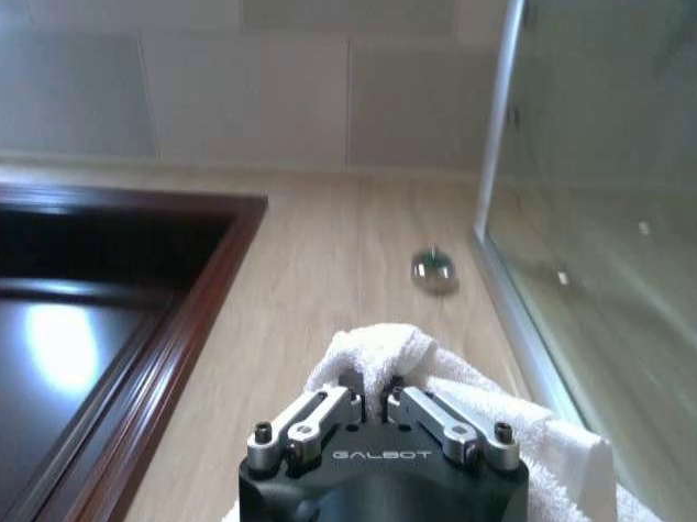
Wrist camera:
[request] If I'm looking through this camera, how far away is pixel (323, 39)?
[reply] The camera is 1.056 m from pixel (323, 39).
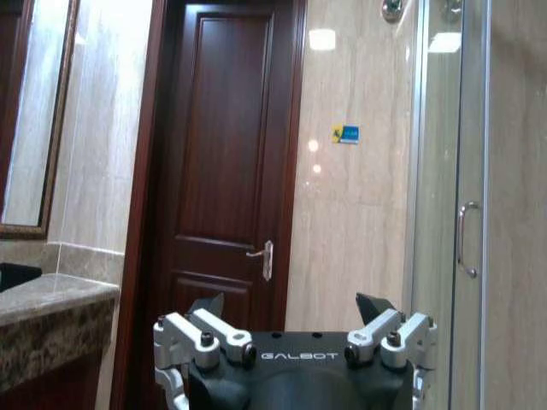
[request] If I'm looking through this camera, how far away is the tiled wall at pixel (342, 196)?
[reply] The camera is 1.284 m from the tiled wall at pixel (342, 196).
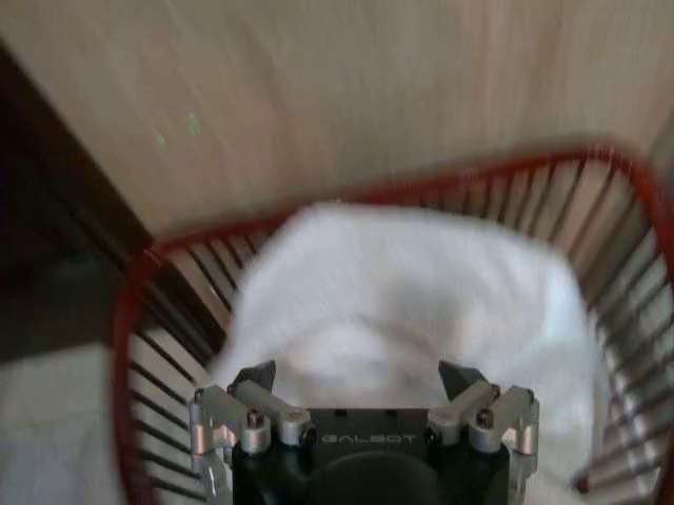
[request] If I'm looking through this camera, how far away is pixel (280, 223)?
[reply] The camera is 0.301 m from pixel (280, 223).
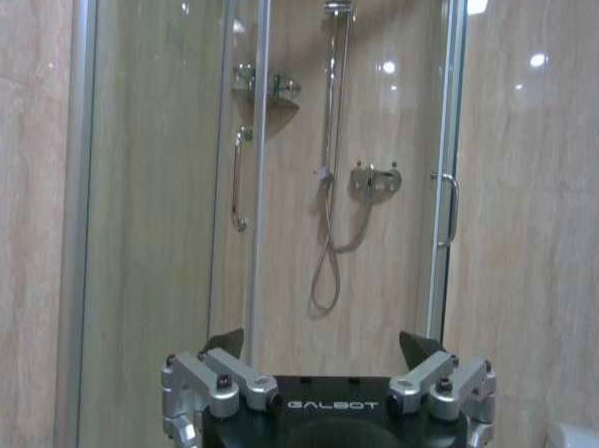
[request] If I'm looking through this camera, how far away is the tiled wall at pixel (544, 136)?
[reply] The camera is 1.191 m from the tiled wall at pixel (544, 136).
